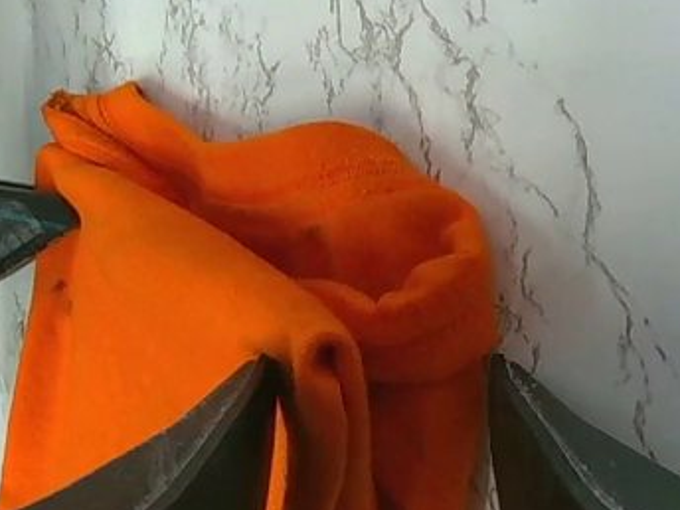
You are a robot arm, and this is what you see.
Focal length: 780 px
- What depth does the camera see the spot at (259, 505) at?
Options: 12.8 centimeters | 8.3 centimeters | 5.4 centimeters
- 12.8 centimeters
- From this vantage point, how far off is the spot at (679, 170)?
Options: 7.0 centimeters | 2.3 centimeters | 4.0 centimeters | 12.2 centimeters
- 12.2 centimeters
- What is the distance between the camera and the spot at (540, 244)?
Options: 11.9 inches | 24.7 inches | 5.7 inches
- 5.7 inches
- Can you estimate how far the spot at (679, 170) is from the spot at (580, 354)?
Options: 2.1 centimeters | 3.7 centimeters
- 3.7 centimeters
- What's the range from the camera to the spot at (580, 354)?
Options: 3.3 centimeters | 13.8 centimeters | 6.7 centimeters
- 13.8 centimeters
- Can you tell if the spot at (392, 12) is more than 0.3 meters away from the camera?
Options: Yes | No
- No
